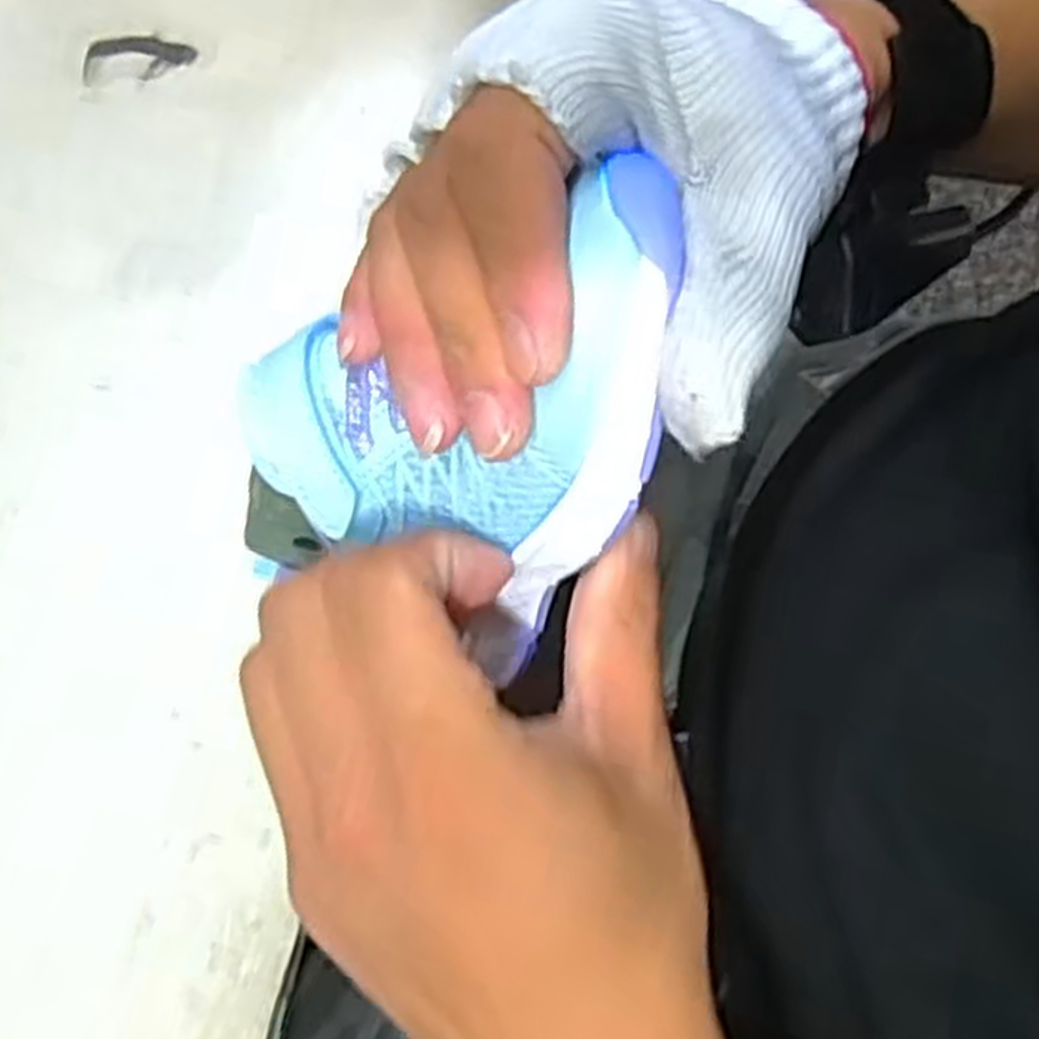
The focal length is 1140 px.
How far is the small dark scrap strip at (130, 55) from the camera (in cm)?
40.1
